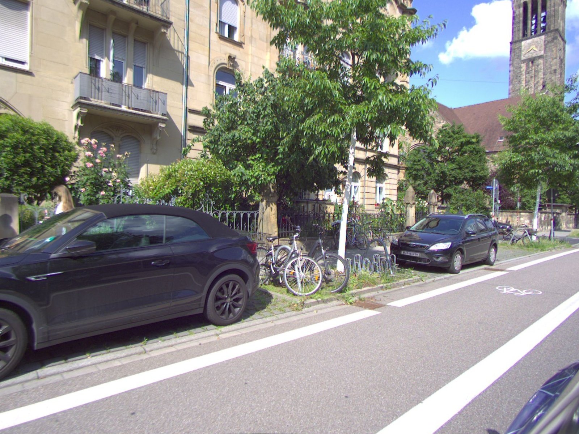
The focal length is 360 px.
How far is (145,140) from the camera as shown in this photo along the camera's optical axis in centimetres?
1398

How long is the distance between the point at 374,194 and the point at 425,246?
15.8m

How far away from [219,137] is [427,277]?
21.7 ft

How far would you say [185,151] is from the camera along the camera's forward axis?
15.4 meters

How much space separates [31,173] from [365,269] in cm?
823

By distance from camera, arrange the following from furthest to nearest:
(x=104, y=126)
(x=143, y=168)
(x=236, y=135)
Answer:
(x=143, y=168) → (x=104, y=126) → (x=236, y=135)

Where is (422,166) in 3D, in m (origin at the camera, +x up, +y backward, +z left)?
(5.66, -43.39, -15.44)

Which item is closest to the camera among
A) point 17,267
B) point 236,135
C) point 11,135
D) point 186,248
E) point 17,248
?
point 17,267

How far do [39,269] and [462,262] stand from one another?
9632 mm

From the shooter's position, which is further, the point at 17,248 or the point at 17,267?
the point at 17,248

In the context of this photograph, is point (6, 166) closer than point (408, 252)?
Yes

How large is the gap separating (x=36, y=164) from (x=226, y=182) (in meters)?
4.70

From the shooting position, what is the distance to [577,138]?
1751cm

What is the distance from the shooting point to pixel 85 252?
3.36m

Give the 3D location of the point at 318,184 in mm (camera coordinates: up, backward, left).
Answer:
(1060, -12186, -941)

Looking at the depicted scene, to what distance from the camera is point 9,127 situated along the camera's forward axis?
7.92 m

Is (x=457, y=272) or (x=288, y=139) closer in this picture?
(x=288, y=139)

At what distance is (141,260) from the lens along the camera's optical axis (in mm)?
3848

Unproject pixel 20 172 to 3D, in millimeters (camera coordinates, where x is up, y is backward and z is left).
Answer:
(996, -7879, 6259)

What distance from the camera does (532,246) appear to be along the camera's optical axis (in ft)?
56.1

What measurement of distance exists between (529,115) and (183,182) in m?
18.4

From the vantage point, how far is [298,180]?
11.7m

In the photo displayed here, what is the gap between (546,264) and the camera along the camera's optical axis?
12078mm
